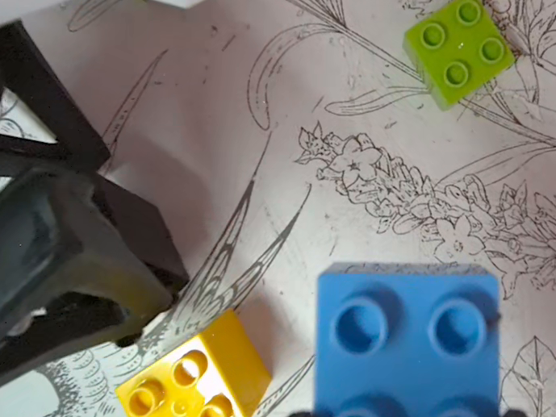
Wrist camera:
Is the distance from the camera to point column 415, row 70 smaller than the distance from the camera to point column 387, row 319? True or false?
=> False
Kindly provide the distance between point column 349, row 394 and point column 415, row 70. No need to be exact.
=> Looks like 153 mm.
Which of point column 349, row 394 and point column 553, row 171 is at the greater distance from the camera?
=> Point column 553, row 171, by depth.
Depth estimate for point column 42, row 232, please. No need to be exact.
=> Estimated at 126 mm.
What's the depth of point column 393, row 58 in this frame? No need to be exact.
=> The depth is 215 mm.
What's the distance from my viewpoint to point column 179, row 35? No need to be exact.
=> I'd say 231 mm.
What is the direct line distance between point column 179, row 35 and point column 387, row 319? No need to be exact.
=> My estimate is 174 mm.
